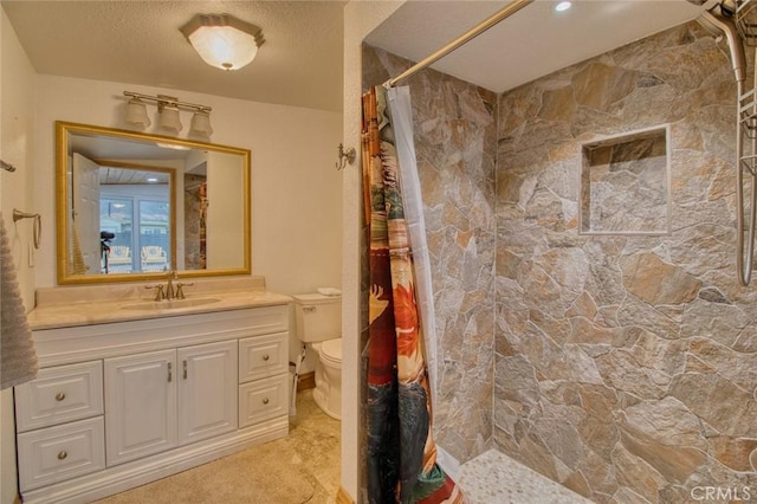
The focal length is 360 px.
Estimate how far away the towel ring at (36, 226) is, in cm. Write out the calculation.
Edges: (36, 212), (36, 249)
Real span ~ 19.4 cm
Apparent span = 249 - 212 = 37 px
Distance from the camera = focal length * real span / apparent span = 360 * 19.4 / 37 = 188.8 cm
